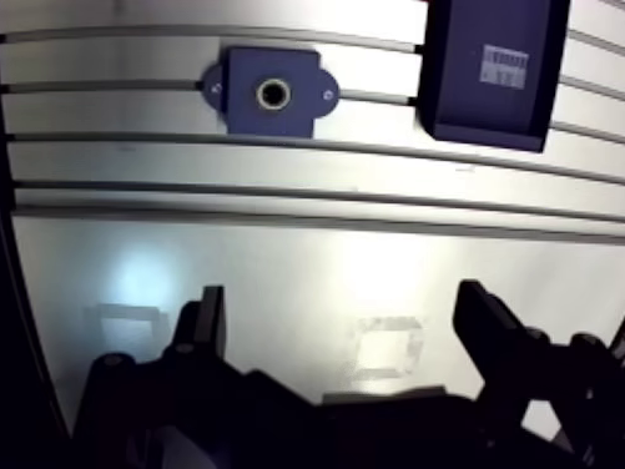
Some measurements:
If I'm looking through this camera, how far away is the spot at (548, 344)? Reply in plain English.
It's about 0.13 m away.
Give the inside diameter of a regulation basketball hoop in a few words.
18 inches (about 46 cm)
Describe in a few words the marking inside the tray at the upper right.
a white barcode label
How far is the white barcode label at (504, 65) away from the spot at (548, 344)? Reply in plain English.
Somewhere around 0.36 m.
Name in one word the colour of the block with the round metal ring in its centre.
purple
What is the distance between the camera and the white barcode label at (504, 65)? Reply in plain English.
The depth is 0.41 m.
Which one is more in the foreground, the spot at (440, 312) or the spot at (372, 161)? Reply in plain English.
The spot at (372, 161) is closer to the camera.
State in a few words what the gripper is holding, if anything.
nothing
